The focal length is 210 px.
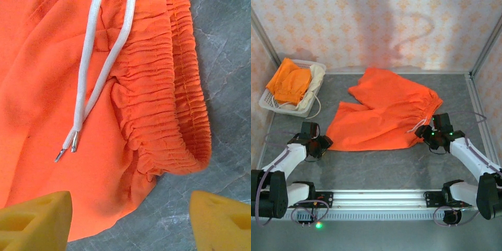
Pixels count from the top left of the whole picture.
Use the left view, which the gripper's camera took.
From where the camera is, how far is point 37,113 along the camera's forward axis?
167 mm

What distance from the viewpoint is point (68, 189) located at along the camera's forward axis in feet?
0.500

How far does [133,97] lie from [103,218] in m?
0.095

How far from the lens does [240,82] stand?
11.9 cm

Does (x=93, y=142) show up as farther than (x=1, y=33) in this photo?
No

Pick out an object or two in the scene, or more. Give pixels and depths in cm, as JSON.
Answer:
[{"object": "white drawstring", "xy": [102, 78], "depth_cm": 12.8}]

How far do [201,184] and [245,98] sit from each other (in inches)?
2.53

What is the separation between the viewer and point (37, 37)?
5.73 inches

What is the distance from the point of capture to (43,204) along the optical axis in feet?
0.257

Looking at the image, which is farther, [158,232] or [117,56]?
[158,232]

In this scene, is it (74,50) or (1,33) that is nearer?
(74,50)

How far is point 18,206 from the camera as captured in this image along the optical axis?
75 millimetres

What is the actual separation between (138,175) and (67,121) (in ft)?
0.222

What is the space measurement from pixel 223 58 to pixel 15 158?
0.186 meters

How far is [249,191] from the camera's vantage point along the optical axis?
12.6 centimetres

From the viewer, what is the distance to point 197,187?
0.144m

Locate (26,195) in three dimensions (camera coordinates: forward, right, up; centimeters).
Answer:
(19.1, -9.1, -6.5)

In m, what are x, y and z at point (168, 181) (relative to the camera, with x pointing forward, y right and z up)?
(0.156, 0.033, -0.043)
